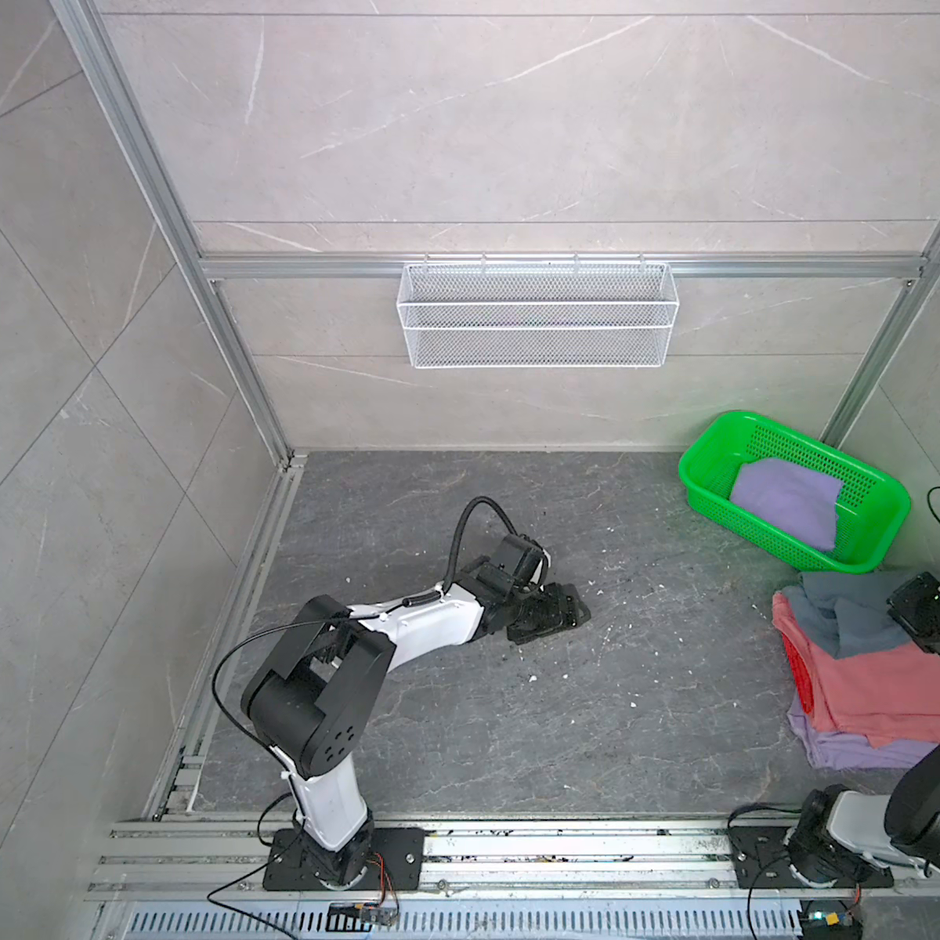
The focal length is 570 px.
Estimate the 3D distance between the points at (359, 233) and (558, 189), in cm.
31.9
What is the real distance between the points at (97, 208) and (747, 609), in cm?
112.2
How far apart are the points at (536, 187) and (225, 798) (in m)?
0.99
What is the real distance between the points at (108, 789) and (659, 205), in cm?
114.3
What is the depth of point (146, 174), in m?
0.81
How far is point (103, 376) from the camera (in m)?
0.75
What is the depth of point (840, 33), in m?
0.71
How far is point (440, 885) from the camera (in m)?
0.73
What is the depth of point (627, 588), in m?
1.02
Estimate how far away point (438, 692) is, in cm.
89.5
